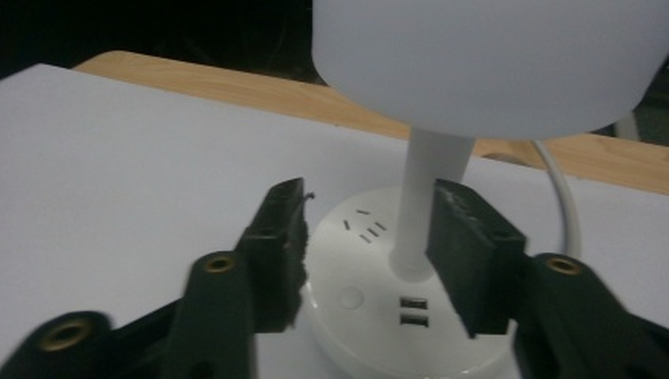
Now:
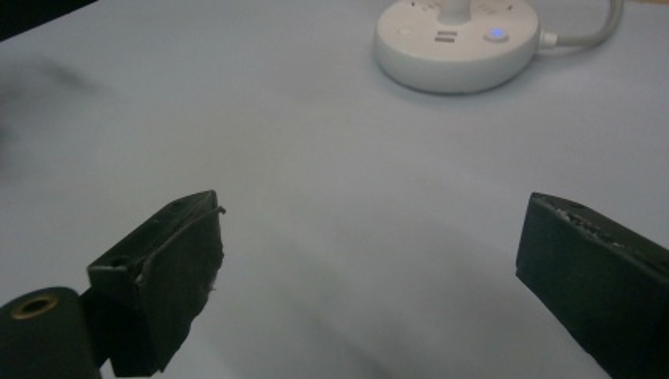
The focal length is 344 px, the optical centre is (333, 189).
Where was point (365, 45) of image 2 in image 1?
hidden
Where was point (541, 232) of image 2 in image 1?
on the gripper
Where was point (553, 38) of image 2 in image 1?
hidden
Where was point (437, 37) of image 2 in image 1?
[402, 311]
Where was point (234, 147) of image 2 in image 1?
out of view
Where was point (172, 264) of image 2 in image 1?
on the gripper
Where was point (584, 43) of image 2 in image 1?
hidden
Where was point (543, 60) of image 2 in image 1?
hidden
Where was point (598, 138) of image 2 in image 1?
out of view
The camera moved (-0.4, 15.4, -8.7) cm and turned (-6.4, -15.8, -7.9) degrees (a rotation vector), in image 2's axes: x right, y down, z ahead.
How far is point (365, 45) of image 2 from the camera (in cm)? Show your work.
Same point in image 1: hidden, so can't triangulate
Depth by eye ≈ 30.6 cm
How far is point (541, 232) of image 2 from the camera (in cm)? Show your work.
Same point in image 1: it moves with the camera, so can't triangulate
Depth by eye ≈ 8.0 cm
